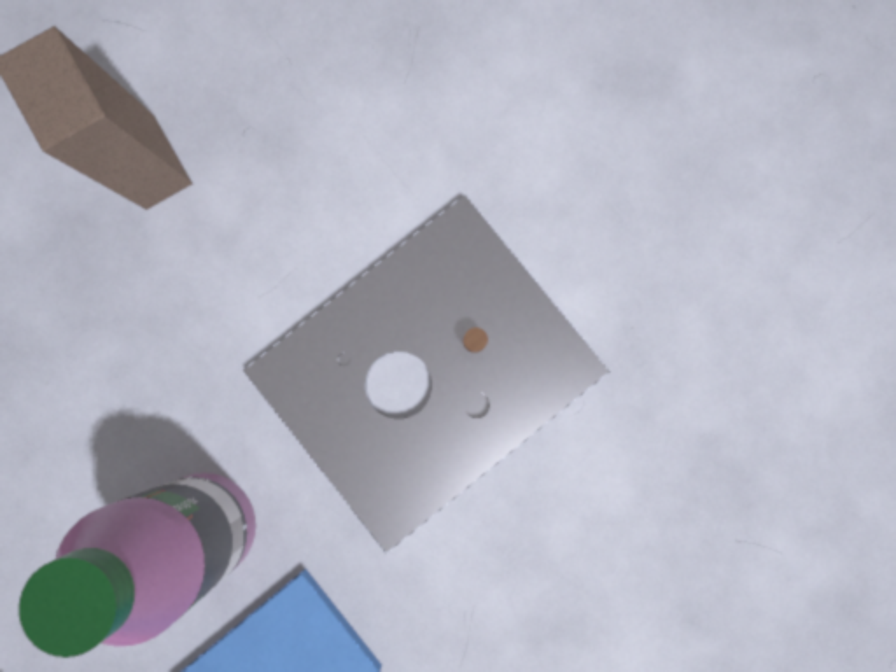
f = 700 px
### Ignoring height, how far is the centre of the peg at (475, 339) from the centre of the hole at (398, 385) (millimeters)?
41 millimeters

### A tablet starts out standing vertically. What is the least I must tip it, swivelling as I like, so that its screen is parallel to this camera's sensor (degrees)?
86°

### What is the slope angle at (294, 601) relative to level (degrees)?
0°

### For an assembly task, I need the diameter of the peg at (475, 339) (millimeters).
11 millimeters

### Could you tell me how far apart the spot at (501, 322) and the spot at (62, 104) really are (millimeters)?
198 millimeters

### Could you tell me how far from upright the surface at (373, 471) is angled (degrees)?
90°

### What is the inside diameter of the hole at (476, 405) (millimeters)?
12 millimeters

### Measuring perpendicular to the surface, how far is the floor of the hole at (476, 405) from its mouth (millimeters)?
5 millimeters

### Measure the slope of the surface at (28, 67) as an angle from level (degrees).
0°

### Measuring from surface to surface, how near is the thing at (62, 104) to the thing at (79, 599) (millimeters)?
130 millimeters

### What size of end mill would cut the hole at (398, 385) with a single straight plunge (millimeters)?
32 millimeters

